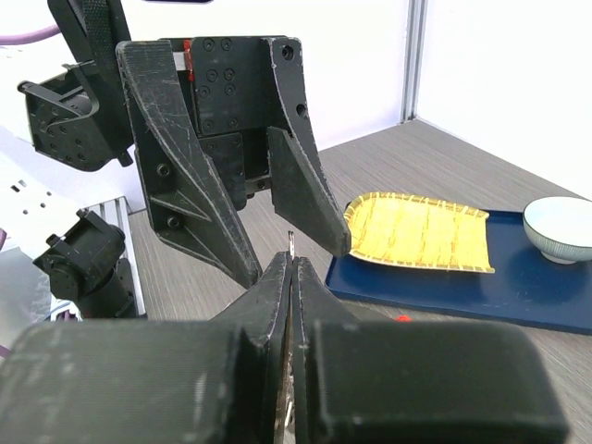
(1) Of the two, the spot at x=227, y=165 and the spot at x=397, y=181, which one is farther back?
1: the spot at x=397, y=181 2: the spot at x=227, y=165
Solution: 1: the spot at x=397, y=181
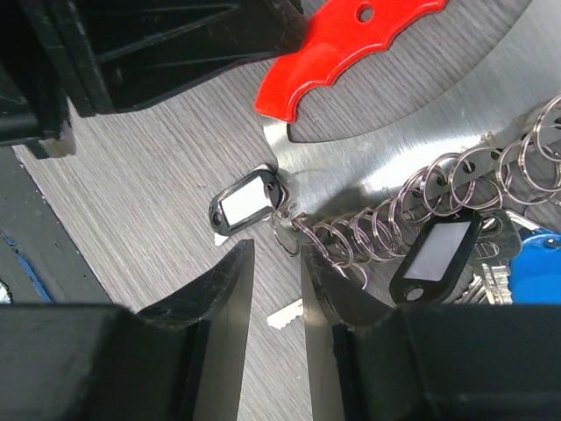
(2) Of the two, the spot at x=337, y=403 and the spot at x=336, y=263, which one is farther back?
1: the spot at x=336, y=263 2: the spot at x=337, y=403
Solution: 1: the spot at x=336, y=263
